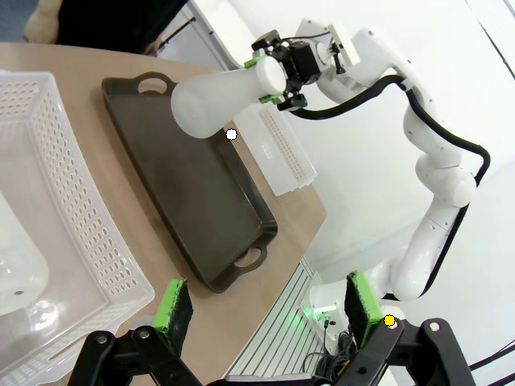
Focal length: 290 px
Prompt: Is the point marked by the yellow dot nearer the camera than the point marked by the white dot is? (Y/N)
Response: Y

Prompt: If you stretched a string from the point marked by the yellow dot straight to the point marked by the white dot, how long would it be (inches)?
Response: 26 in

